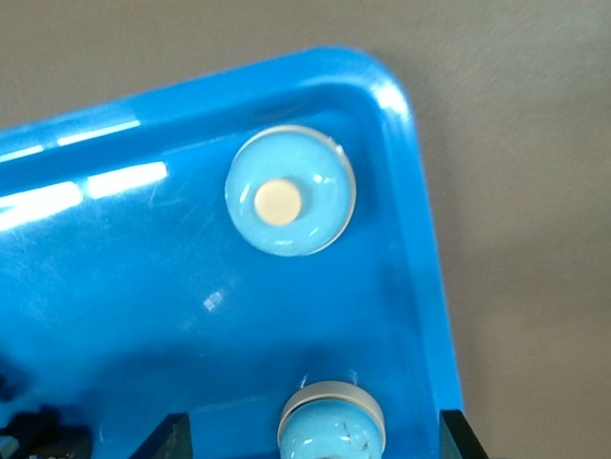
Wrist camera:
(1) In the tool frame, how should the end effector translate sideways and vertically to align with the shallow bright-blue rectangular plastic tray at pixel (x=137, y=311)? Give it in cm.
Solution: left 10.8 cm, up 2.3 cm
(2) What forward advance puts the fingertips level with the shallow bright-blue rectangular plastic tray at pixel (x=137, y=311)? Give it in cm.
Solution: 8.6 cm
